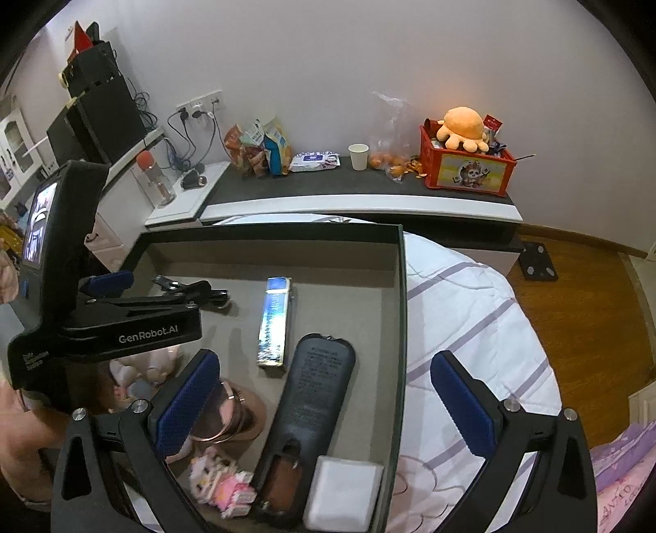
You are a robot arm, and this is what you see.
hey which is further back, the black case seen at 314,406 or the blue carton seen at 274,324 blue carton
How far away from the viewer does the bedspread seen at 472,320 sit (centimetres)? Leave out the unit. 17.6
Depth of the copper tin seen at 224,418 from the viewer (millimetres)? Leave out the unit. 113
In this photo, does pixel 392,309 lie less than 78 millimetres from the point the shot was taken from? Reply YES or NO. NO
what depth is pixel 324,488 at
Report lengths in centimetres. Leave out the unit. 10.2
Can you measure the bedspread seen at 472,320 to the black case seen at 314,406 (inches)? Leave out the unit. 5.4
